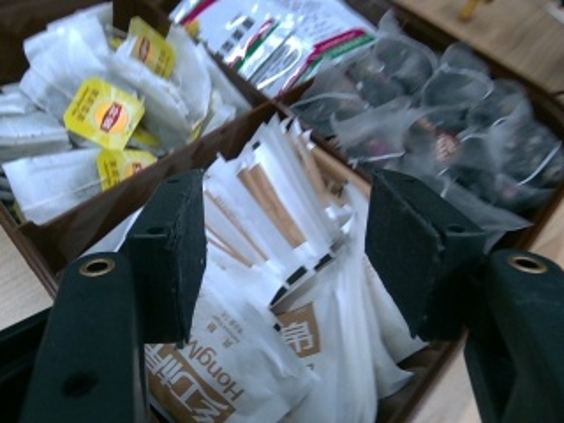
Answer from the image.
Seen from the camera, pixel (448, 36) lies further off than pixel (25, 111) by about 2.7in.
Measured point to point, pixel (448, 36) and pixel (43, 154) are 9.3in apart.
Between pixel (80, 240) and pixel (191, 307), the nearer to the camera turns out to be pixel (191, 307).
Pixel (134, 141) sits 7.2in from the camera.
